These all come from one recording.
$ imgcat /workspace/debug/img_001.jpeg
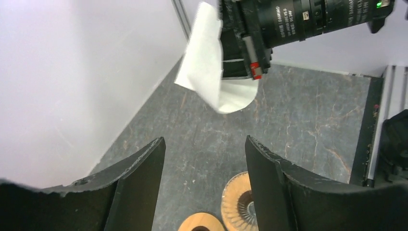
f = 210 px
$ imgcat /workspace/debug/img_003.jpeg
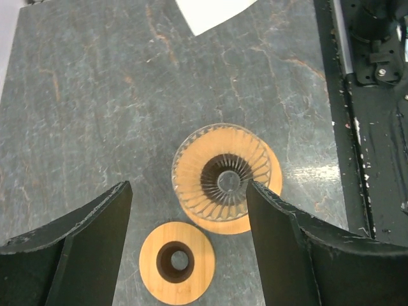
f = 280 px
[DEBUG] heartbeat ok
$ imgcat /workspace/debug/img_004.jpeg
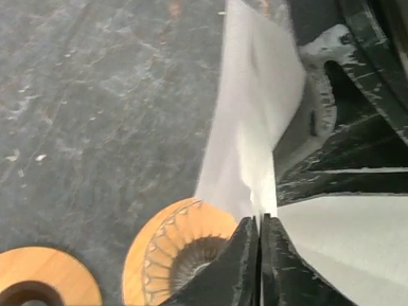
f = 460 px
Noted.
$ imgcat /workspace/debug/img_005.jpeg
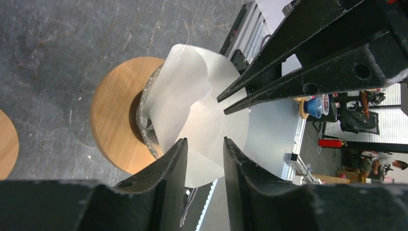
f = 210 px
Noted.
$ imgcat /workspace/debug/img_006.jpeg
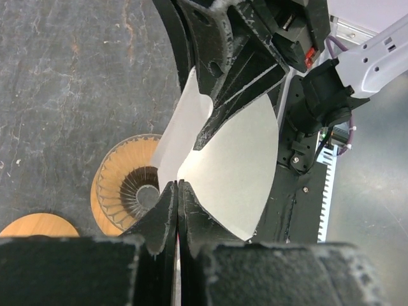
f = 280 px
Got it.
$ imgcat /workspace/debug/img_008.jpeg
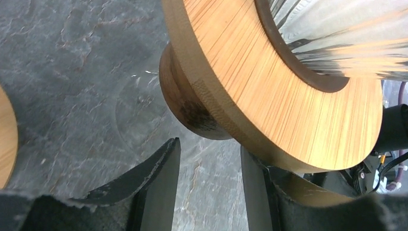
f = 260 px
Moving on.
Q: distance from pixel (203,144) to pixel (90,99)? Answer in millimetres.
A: Approx. 100 millimeters.
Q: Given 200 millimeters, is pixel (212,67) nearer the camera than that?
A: Yes.
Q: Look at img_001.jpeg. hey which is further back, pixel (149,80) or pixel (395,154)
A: Pixel (149,80).
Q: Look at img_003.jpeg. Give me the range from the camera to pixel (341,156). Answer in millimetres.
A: Approx. 439 millimeters.
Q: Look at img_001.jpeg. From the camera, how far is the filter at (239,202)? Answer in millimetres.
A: Approx. 382 millimeters.
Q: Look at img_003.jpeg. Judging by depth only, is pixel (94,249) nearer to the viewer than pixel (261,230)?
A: Yes.
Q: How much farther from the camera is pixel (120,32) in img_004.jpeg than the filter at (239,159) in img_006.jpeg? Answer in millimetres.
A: 354 millimeters.
